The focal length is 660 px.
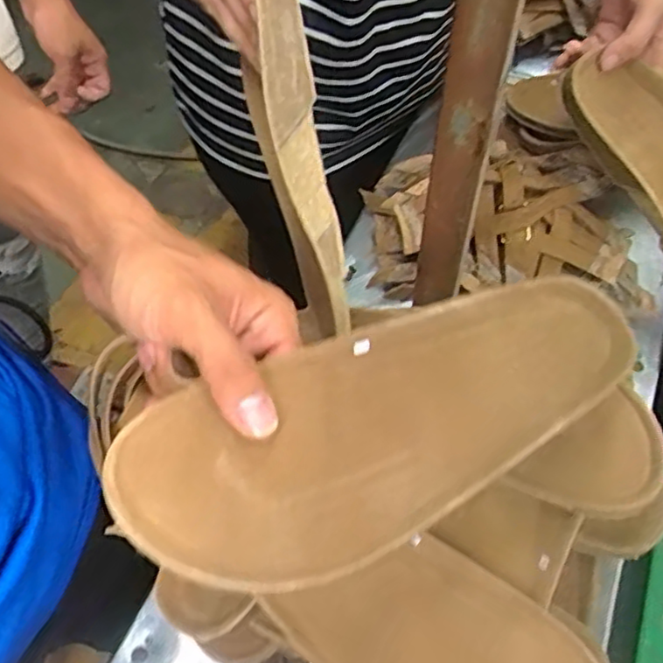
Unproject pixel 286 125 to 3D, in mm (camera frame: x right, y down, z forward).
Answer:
(-23, -107, 343)

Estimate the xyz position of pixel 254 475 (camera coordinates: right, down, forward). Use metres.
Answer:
(-0.033, 0.061, 0.281)

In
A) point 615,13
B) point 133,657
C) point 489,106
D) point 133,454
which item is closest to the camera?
point 133,454

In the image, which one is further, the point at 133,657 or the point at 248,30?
the point at 133,657

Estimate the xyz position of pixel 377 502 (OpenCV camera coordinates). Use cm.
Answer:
(2.0, 7.4, 28.7)

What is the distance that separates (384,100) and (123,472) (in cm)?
52.3

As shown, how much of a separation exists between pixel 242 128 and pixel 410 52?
176 millimetres

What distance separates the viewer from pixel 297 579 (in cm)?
25.9

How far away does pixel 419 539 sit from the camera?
37.2 centimetres

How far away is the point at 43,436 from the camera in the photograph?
0.361m

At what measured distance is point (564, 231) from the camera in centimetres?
56.1

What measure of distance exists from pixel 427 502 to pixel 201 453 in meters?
0.100

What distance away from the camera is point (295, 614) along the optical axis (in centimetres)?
36.2

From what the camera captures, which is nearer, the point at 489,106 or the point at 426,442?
the point at 426,442

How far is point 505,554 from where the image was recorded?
0.379 m

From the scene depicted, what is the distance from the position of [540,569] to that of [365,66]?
0.450 m

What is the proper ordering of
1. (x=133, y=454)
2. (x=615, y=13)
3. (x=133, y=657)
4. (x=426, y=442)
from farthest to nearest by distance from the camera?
(x=615, y=13) > (x=133, y=657) > (x=426, y=442) > (x=133, y=454)

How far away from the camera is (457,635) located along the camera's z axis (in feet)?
1.134

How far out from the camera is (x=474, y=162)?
37.9 centimetres

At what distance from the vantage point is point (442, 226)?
42.8cm

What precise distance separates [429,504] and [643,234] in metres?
0.453

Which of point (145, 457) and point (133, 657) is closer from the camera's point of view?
point (145, 457)

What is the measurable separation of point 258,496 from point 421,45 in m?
0.500
